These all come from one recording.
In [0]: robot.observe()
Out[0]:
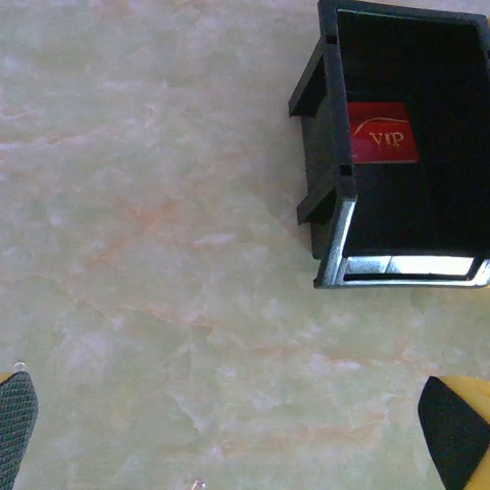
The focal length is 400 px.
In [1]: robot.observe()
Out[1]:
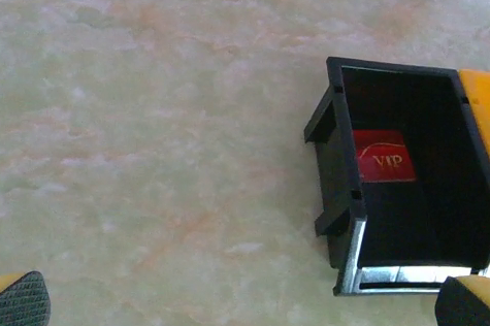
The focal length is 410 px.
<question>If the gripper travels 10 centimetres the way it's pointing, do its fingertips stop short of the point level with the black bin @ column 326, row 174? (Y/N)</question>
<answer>Y.</answer>
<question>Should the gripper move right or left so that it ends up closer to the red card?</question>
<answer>Right.</answer>
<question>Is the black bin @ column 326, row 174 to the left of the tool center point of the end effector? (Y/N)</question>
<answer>N.</answer>
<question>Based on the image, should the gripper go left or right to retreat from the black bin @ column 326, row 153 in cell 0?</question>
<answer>Left.</answer>
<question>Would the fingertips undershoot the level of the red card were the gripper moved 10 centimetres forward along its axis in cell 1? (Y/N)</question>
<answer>Y.</answer>
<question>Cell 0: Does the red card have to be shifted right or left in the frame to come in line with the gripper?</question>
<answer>Left.</answer>
